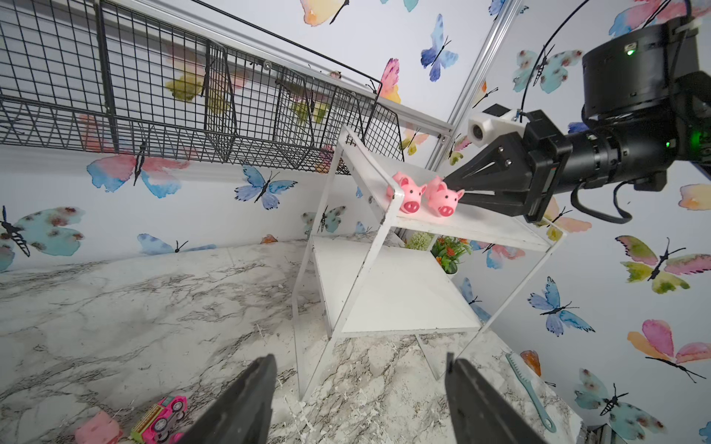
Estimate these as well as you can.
(1) Should the end effector go left or right so it's aligned with the pink truck seen at (162, 419)?
Solution: left
(2) Does the pink pig seen at (443, 200) lie left or right of the jaws?
Solution: right
(3) If the end effector travels 28 cm straight along where it's pointed, does it stop short of the pink pig seen at (443, 200)?
Solution: no
(4) Depth reading at the pink truck seen at (162, 419) (cm)?
Solution: around 29.9 cm
